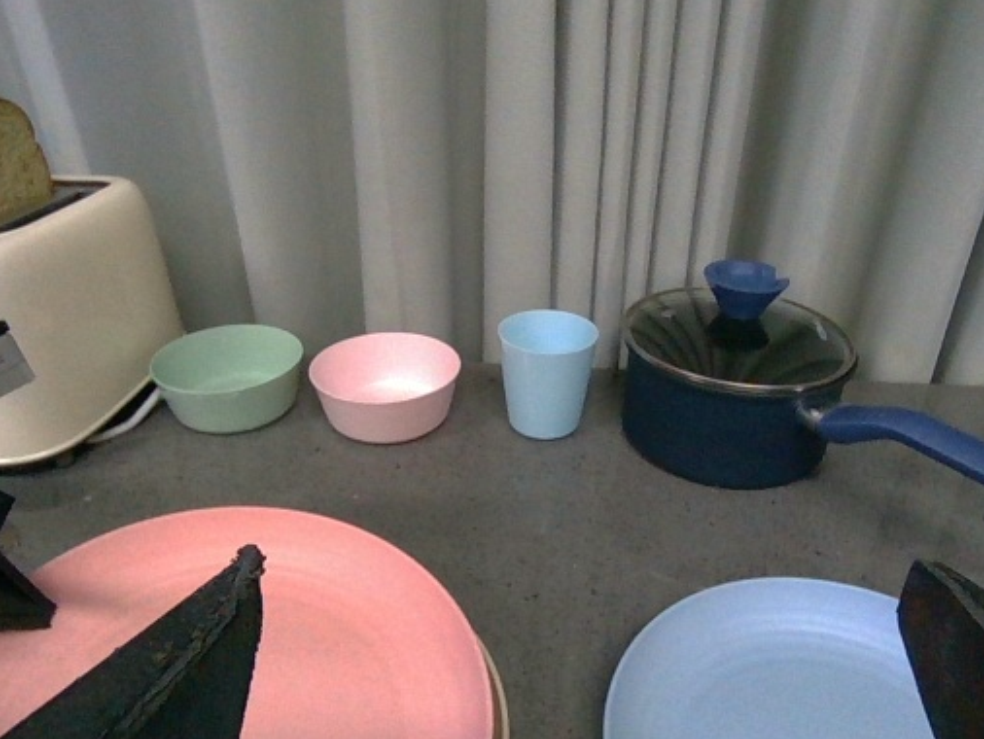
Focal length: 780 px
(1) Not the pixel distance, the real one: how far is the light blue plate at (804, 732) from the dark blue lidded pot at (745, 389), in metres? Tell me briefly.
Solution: They're about 0.211 m apart.
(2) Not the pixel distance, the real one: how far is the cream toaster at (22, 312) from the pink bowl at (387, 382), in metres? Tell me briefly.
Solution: They're about 0.264 m apart.
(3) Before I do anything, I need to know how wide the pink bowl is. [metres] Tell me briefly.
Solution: 0.108 m, roughly.
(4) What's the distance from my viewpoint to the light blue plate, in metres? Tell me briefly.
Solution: The camera is 0.373 m from the light blue plate.
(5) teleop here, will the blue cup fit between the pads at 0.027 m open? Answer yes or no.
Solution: No.
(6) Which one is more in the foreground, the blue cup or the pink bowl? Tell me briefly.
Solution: the blue cup
